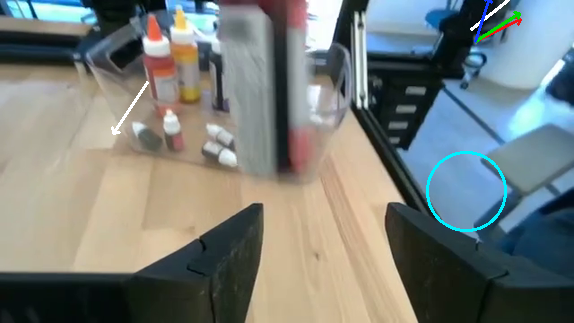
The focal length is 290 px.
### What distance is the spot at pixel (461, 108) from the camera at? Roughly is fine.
About 2024 mm from the camera.

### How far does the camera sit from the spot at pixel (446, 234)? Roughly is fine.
I'd say 76 mm.

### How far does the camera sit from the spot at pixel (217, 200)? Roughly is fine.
Its depth is about 304 mm.

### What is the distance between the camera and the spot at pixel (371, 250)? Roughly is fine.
290 mm or so.

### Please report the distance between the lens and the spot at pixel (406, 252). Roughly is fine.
85 mm from the camera.

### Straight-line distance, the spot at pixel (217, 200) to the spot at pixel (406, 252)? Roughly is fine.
Around 246 mm.

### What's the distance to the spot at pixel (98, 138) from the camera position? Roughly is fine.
Looks like 342 mm.

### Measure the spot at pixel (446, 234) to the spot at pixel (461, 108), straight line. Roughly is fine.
2308 mm

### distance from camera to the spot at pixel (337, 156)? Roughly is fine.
It's 387 mm away.

